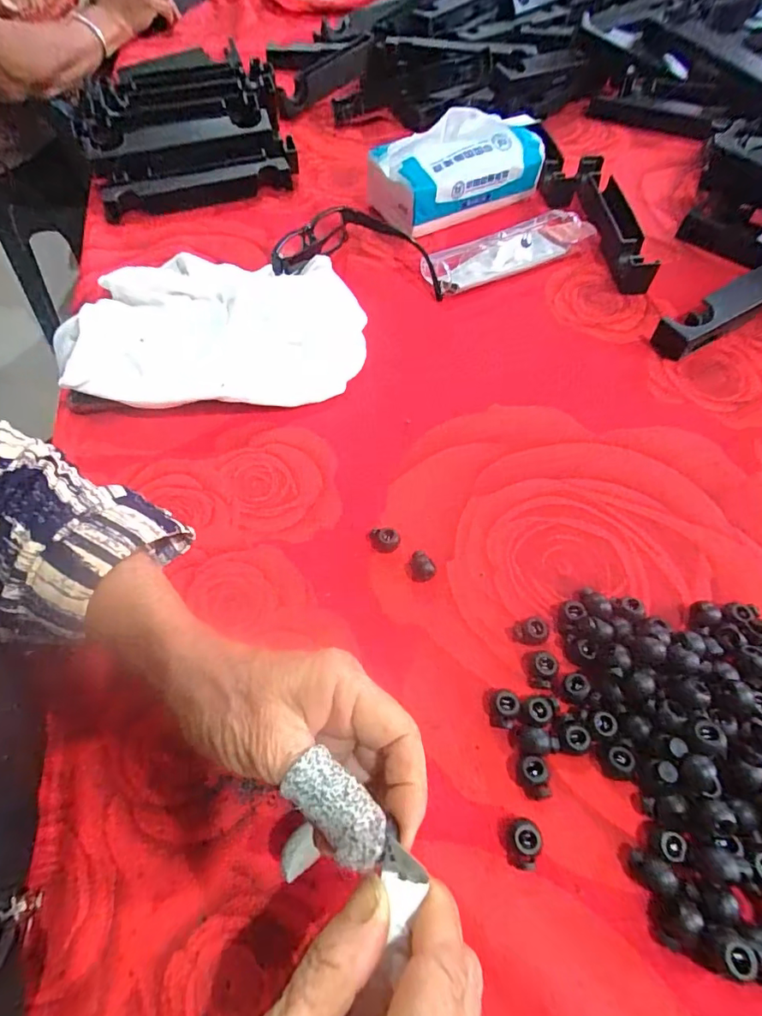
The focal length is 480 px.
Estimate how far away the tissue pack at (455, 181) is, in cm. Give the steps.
Opposite edges: (368, 201), (540, 136)
Real size: about 18.5 cm
Size in pixels = sqrt((540 - 368)^2 + (201 - 136)^2) = 184 px
Depth = focal length * real size / size in pixels = 480 * 18.5 / 184 = 48.3 cm
